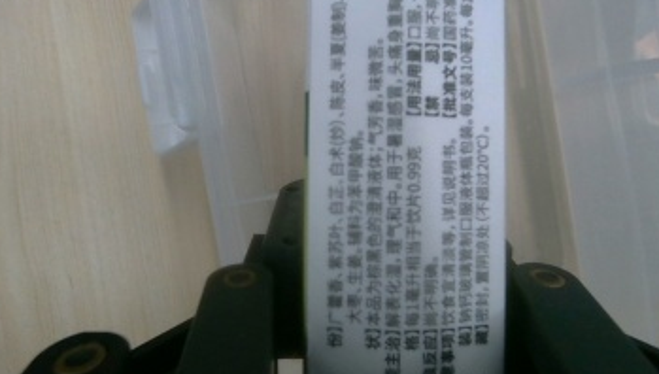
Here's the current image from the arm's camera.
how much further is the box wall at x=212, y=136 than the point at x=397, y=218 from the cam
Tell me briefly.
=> It's 84 millimeters farther away.
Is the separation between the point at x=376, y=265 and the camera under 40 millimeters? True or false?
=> False.
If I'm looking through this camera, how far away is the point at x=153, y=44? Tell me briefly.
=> Roughly 182 millimeters.
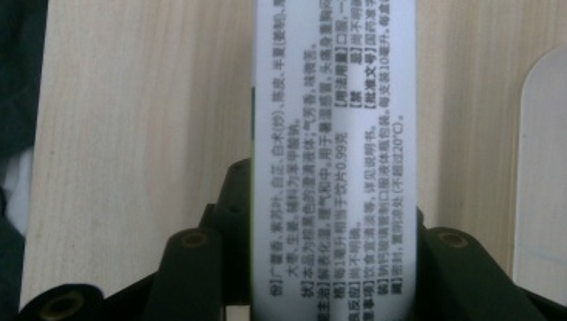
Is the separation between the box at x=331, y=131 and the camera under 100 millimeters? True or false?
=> True.
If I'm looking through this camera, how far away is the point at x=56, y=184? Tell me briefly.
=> Roughly 138 millimeters.
